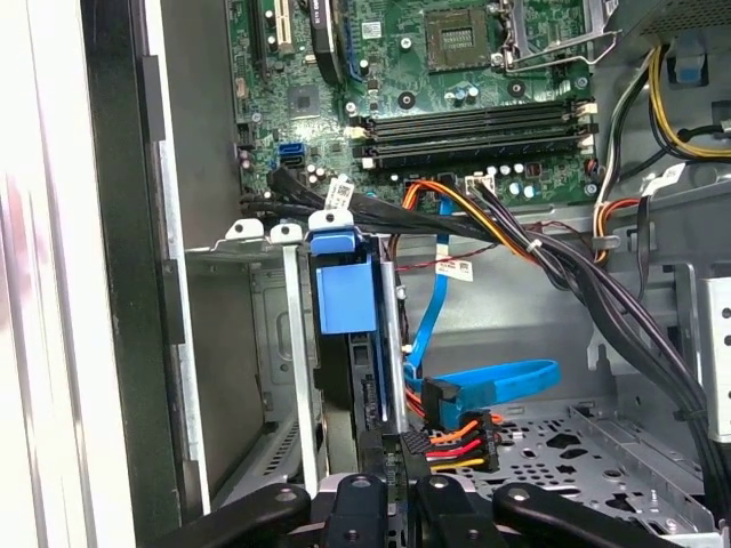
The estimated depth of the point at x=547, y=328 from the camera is 328 millimeters.
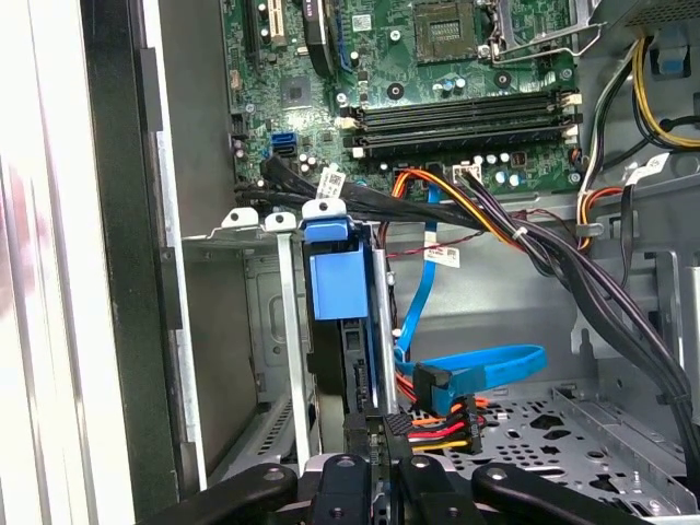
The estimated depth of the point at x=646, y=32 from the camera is 279 millimeters.
